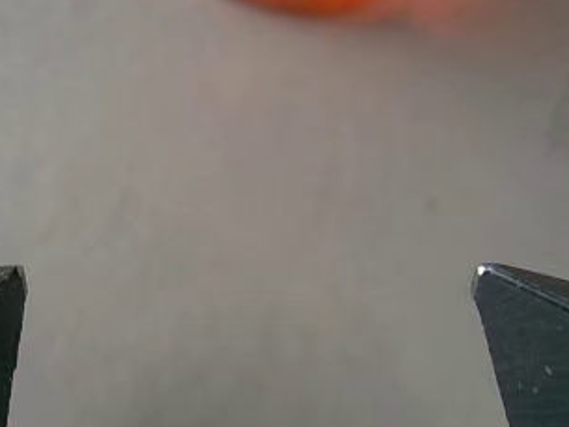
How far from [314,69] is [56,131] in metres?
0.063

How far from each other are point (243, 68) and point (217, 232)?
0.048 meters

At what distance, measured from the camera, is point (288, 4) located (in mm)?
186

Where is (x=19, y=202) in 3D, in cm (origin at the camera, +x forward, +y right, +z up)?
(13.3, -4.9, 0.2)

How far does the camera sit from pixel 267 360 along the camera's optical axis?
0.126m

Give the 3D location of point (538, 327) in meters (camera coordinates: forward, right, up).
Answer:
(0.089, 0.029, -0.013)

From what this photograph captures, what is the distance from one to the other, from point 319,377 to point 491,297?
3.7 centimetres

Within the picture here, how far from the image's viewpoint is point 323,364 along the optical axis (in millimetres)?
128

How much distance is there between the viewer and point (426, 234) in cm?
15.3

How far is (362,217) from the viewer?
152 millimetres

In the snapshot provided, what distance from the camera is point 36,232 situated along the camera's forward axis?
0.130 metres

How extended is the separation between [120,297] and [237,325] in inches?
0.83

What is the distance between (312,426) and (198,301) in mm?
29

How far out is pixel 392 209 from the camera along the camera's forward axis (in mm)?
155

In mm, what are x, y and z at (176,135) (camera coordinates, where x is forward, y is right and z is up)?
(153, -23, 16)

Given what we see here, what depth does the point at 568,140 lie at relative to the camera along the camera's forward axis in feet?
0.587

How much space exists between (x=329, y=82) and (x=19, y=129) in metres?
0.072

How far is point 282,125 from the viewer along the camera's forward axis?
0.535 ft
